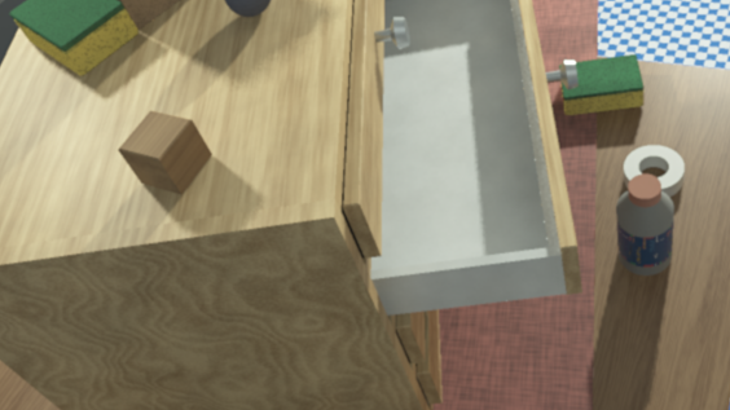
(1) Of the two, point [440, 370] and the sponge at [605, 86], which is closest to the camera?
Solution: point [440, 370]
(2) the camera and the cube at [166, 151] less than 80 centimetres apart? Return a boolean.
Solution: true
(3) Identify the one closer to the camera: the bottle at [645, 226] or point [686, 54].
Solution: the bottle at [645, 226]
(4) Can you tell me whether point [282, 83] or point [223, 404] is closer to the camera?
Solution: point [282, 83]
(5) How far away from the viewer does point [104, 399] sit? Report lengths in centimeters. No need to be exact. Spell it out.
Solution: seventy-three centimetres
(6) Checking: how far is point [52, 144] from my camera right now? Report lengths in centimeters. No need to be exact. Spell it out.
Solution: sixty-four centimetres
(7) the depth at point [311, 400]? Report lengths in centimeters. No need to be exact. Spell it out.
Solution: seventy-two centimetres
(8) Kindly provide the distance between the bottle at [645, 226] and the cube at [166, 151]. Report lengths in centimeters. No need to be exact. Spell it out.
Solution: forty-six centimetres
